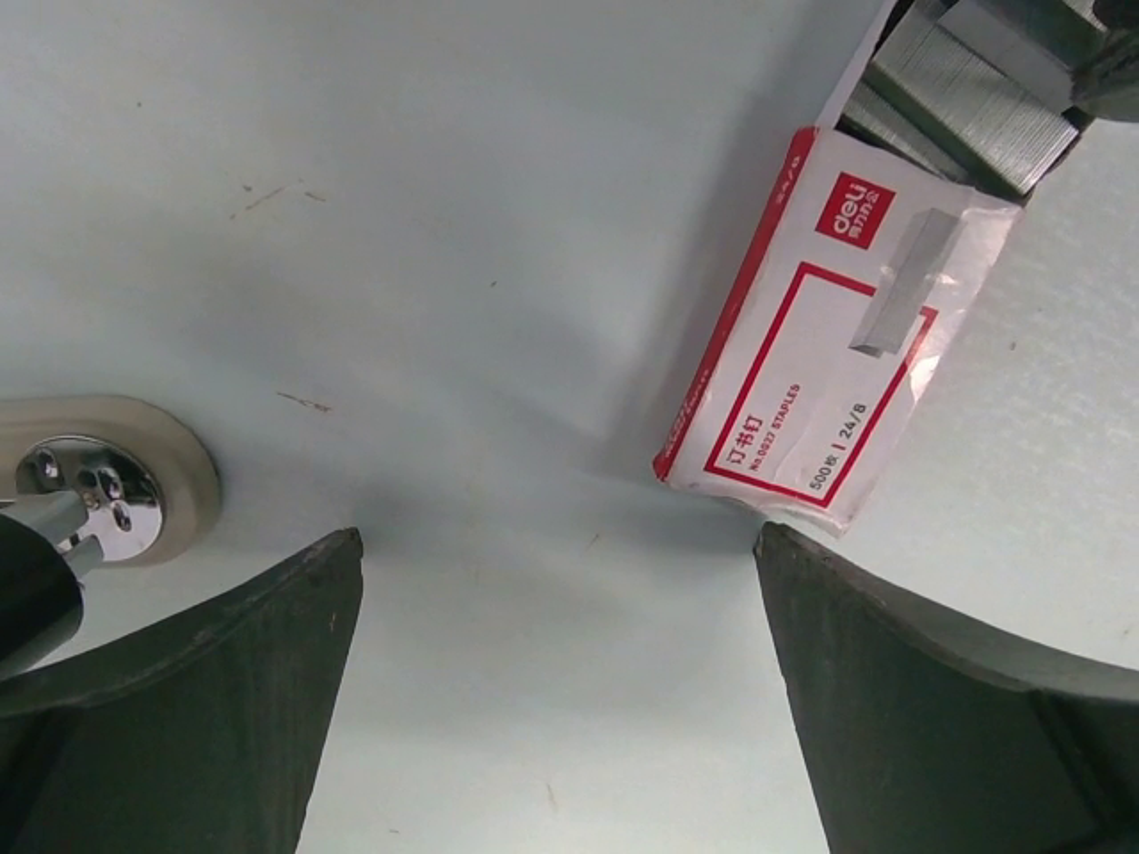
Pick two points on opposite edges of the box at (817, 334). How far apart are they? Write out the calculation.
Physical size: about 4.0 cm
Opposite edges: (728, 296), (929, 382)
Size in pixels = sqrt((929 - 728)^2 + (382 - 296)^2) = 219 px
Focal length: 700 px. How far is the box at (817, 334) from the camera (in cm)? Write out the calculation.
Depth = focal length * physical size / size in pixels = 700 * 4.0 / 219 = 12.8 cm
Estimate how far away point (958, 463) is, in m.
0.14
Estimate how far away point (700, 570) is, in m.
0.15
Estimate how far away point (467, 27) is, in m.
0.11
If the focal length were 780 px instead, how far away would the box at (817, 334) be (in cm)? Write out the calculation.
Depth = focal length * physical size / size in pixels = 780 * 4.0 / 219 = 14.2 cm
